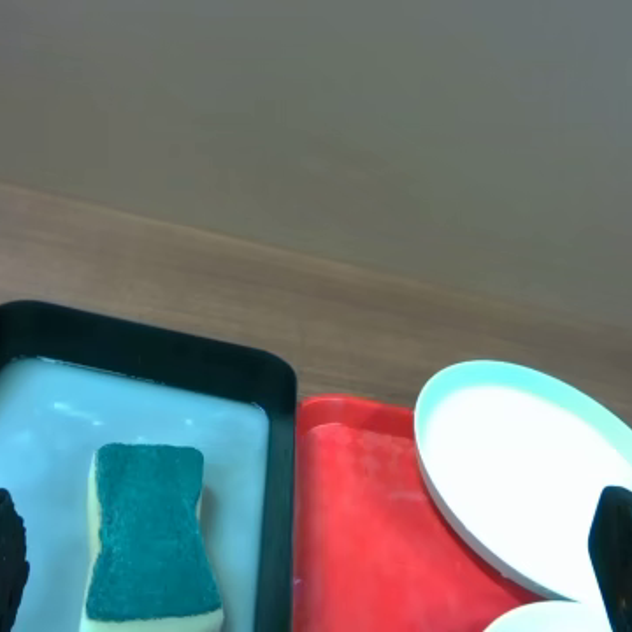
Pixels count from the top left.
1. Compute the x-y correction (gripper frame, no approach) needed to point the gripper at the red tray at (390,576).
In the gripper's own frame, pointing the fingers straight at the red tray at (390,576) calls for a shift of 0.043 m right and 0.180 m down.
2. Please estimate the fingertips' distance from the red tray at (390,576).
0.230 m.
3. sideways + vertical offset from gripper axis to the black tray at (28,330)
It's 0.175 m left and 0.091 m down in the gripper's frame.
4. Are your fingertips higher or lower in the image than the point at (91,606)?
In the image, the fingertips appear higher than the point at (91,606).
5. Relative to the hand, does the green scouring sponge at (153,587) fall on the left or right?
The green scouring sponge at (153,587)? left.
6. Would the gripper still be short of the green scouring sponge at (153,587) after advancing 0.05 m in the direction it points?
yes
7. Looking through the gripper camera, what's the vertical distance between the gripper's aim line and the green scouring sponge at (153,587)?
0.126 m down in the wrist view.
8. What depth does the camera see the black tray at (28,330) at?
0.355 m from the camera.
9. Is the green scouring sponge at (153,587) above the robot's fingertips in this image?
No.
